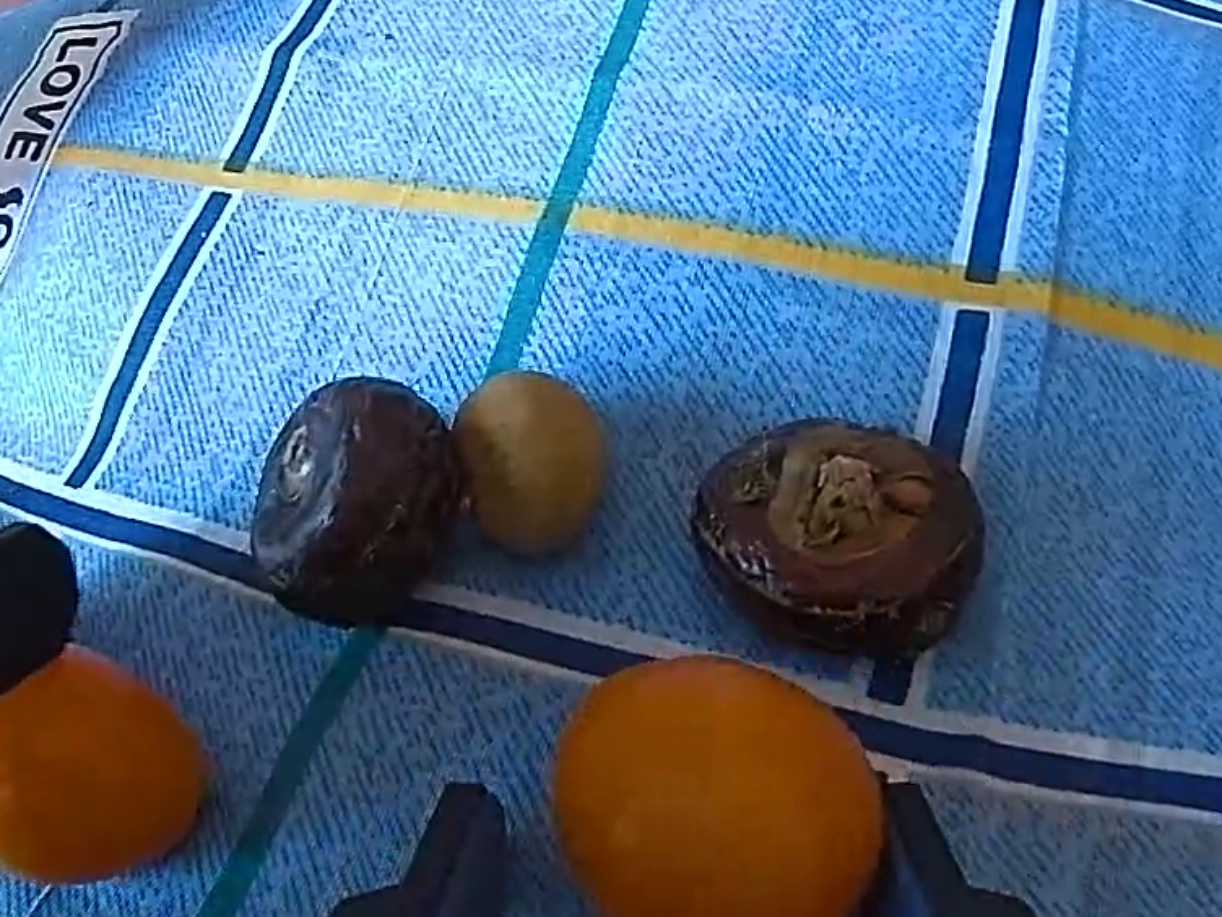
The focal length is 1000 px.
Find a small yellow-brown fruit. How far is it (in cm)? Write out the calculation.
Pixel: (533, 457)
Endpoints: (516, 371), (555, 552)
Size in the image = √((555 − 516)² + (552 − 371)²) = 185 px
True size ≈ 2.8 cm
Depth = focal length × true size ÷ size in the image = 1000 × 2.8 ÷ 185 = 15.1 cm
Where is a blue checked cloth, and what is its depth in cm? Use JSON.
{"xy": [1149, 277], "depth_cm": 15.9}
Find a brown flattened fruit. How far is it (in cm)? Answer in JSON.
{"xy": [837, 535], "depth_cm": 13.4}
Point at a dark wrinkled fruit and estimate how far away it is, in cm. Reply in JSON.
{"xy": [353, 495], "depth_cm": 13.4}
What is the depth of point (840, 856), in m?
0.099
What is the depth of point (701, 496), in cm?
14.8
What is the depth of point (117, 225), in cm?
19.1
